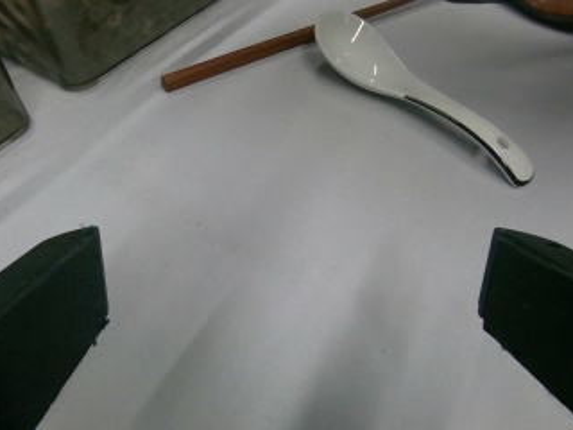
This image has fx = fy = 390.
Question: Determine whether the spot at (x=504, y=31) is positioned farther from the camera than the white spoon located at (x=416, y=85). (Y/N)
Answer: Y

Question: How much distance separates the camera from the spot at (x=273, y=185)? Answer in a sentence.
Answer: The spot at (x=273, y=185) lies at roughly 16.9 cm from the camera.

Question: How far away does the spot at (x=38, y=221) sit from the point where this was shot? Answer in a sentence.
Answer: As far as I can tell, the spot at (x=38, y=221) is 14.3 cm from the camera.

Question: Estimate how far the spot at (x=38, y=221) lies from the white spoon located at (x=416, y=85) in the physical scene. Answer in a sentence.
Answer: The segment joining the white spoon located at (x=416, y=85) and the spot at (x=38, y=221) has a length of 18.9 cm.

Question: Is the spot at (x=110, y=90) nearer to the camera than the spot at (x=13, y=147), or the other way round? Answer in a sentence.
Answer: Checking the spot at (x=13, y=147) against the spot at (x=110, y=90), the one with less depth is the spot at (x=13, y=147).

Question: Guess how far the spot at (x=482, y=154) is from the lens. Answer in a sentence.
Answer: The spot at (x=482, y=154) has a depth from the camera of 19.8 cm.

